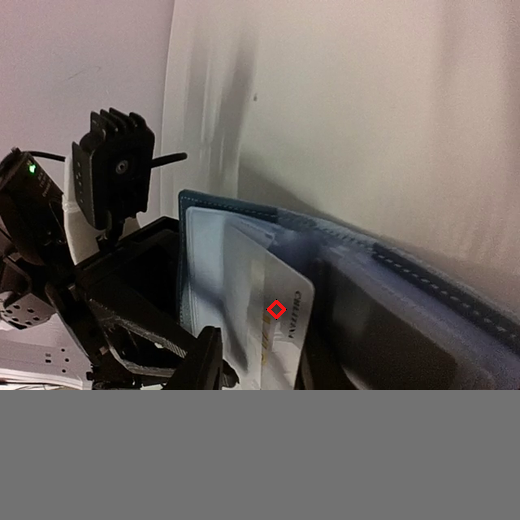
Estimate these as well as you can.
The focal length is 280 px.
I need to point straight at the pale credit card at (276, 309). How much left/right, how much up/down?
8 mm to the right, 19 mm up.
